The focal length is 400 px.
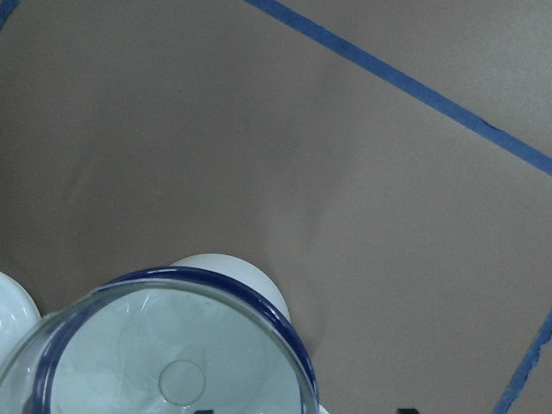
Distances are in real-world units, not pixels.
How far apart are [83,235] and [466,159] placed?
24.2 centimetres

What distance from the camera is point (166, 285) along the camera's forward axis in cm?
15.3

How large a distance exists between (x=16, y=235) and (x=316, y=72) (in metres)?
0.210

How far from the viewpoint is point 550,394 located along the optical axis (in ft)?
0.825

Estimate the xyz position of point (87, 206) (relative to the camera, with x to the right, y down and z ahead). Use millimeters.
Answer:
(-116, -2, 247)

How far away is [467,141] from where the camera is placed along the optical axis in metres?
0.249

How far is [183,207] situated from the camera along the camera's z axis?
9.76 inches

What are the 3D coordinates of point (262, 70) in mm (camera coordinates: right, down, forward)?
(-9, -86, 248)

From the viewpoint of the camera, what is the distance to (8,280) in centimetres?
24.0

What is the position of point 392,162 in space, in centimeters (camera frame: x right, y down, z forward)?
(7.2, -2.9, 24.9)

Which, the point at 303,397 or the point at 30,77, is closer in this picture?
the point at 303,397

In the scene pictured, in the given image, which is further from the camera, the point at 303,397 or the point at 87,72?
the point at 87,72

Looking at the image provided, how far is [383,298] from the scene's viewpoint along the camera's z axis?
25.0 centimetres

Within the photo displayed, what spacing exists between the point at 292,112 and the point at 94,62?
0.126 metres

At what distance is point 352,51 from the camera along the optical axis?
0.813 feet

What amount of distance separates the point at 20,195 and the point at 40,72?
3.02 inches

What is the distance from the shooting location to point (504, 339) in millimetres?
251

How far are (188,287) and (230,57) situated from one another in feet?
0.508

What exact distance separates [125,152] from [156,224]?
0.049m

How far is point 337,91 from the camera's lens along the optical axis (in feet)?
0.813
